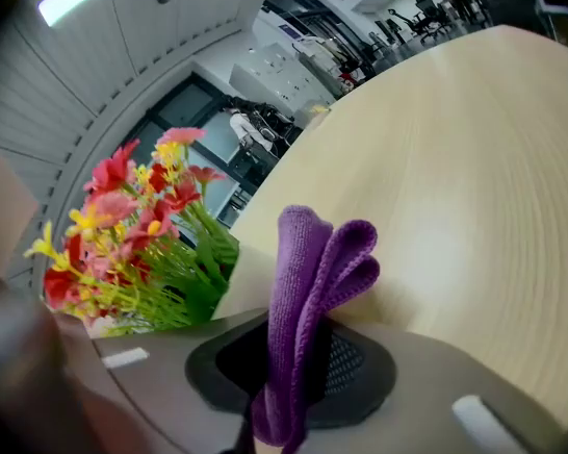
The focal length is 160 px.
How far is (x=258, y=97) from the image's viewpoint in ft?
5.985

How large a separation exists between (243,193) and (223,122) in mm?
1214

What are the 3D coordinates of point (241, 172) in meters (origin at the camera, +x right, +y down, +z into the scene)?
(-0.652, -0.839, 2.339)

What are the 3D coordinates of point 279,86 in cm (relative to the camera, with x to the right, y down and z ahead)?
(-9.2, -181.6, 167.0)

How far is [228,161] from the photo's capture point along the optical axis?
2259mm

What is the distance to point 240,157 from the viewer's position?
2.321 m

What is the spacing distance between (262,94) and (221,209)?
1.695 metres

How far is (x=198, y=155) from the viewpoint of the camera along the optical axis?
2.105 metres

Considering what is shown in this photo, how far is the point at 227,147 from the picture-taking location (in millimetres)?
2264

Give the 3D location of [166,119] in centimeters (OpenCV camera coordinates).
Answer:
(-182.0, -165.4, 187.2)

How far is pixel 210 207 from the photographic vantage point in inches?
87.86

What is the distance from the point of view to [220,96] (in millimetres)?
2094

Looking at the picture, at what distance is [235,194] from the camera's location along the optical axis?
232.6 cm

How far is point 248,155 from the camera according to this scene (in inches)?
93.10
